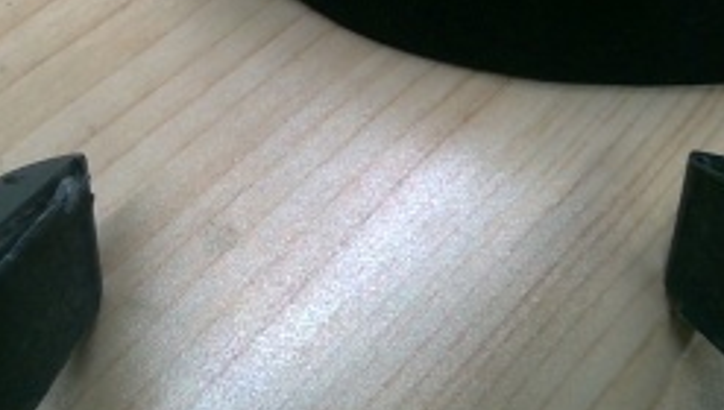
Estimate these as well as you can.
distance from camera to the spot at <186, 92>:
11.2 centimetres
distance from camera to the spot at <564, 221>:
10.6 centimetres
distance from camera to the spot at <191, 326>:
9.7 centimetres
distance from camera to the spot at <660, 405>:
9.6 centimetres
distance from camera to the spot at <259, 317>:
9.8 centimetres
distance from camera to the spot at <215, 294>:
9.9 centimetres
